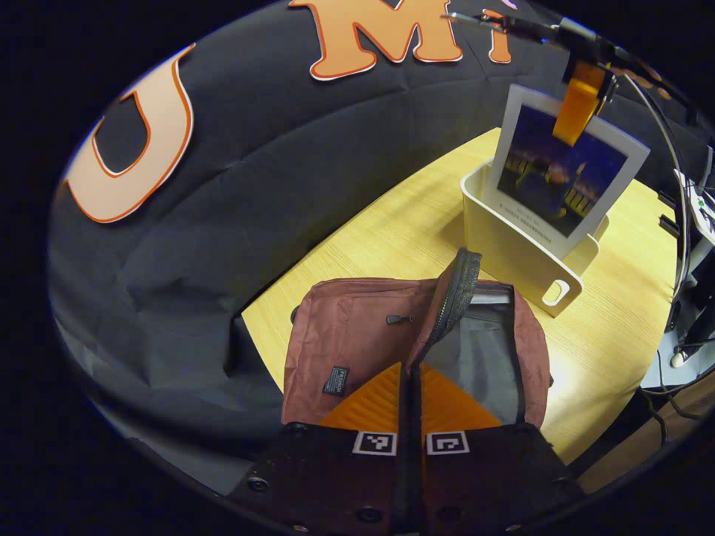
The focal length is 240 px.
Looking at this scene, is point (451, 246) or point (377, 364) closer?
point (377, 364)

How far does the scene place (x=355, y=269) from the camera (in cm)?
49.0

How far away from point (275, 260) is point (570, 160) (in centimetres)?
53.1

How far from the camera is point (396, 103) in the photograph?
36.9cm

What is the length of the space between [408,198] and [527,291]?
1.235 feet

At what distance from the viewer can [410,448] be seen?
6.1cm

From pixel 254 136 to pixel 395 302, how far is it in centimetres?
34.8

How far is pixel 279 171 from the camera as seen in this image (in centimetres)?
34.8

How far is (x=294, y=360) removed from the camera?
315mm

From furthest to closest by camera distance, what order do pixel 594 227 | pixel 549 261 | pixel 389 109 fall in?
pixel 389 109, pixel 549 261, pixel 594 227

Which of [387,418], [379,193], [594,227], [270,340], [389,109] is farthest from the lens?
[379,193]

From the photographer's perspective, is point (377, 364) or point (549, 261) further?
point (377, 364)

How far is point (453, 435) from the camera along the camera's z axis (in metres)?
0.058

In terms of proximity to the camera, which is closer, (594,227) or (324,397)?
(594,227)

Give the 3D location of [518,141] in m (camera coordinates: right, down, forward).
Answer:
(0.167, -0.162, 0.181)

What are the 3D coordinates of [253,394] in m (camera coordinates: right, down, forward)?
(-0.234, 0.295, 0.402)

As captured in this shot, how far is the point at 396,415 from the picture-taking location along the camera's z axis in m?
0.084

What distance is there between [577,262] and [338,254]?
18.72 inches

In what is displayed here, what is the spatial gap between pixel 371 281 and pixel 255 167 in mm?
272

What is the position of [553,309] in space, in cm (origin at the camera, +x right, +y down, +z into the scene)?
(30.6, 7.5, 27.7)

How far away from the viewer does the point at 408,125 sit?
0.439m

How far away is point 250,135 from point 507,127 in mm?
331

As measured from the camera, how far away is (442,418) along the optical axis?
7.6 centimetres
